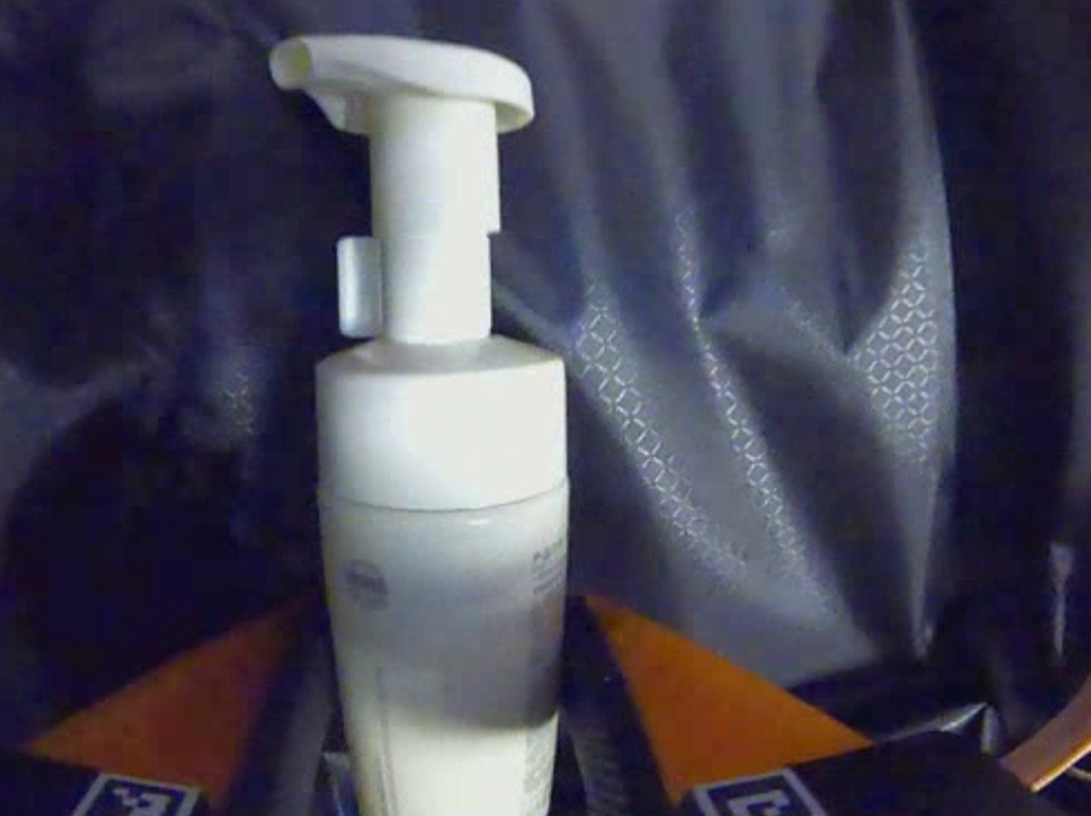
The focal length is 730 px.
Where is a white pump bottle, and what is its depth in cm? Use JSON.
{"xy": [438, 400], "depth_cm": 10.1}
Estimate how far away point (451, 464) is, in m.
0.10
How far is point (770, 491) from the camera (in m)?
0.15
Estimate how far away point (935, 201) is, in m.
0.15
